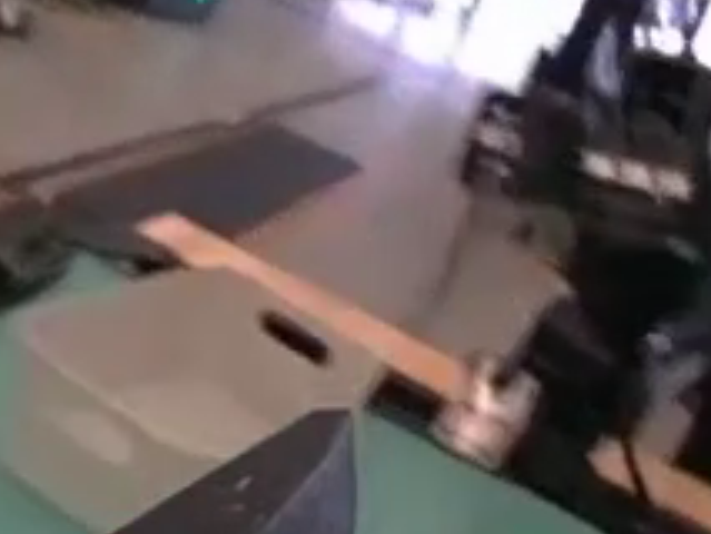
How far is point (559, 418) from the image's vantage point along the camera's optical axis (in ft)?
2.45

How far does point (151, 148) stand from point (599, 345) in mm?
2914

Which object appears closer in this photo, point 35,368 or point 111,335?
point 35,368

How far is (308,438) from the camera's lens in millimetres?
98

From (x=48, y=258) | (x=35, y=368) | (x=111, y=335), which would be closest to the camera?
(x=35, y=368)

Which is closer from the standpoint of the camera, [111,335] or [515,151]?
[515,151]

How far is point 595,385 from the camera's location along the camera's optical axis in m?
0.70

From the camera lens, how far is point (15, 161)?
3013mm

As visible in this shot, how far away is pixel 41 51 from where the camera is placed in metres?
3.91

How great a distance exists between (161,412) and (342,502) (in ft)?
1.99

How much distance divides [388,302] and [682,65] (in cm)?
246.9

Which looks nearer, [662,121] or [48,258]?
[662,121]

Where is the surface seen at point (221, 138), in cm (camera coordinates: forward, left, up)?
(377.1, 43.2, 43.3)

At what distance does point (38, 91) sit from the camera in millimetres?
3538

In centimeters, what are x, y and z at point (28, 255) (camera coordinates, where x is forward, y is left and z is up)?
(76.3, 21.4, 0.7)

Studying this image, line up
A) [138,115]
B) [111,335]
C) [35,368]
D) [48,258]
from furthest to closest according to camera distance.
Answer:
1. [138,115]
2. [48,258]
3. [111,335]
4. [35,368]

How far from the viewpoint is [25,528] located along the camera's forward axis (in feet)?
1.85

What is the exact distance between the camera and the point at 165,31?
4720 mm

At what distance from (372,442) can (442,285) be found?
2553 mm

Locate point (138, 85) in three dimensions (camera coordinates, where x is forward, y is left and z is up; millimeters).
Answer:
(3959, 739, 637)

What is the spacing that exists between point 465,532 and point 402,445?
0.09 metres

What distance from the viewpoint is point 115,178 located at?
10.337 ft

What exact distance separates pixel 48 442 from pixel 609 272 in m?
0.34
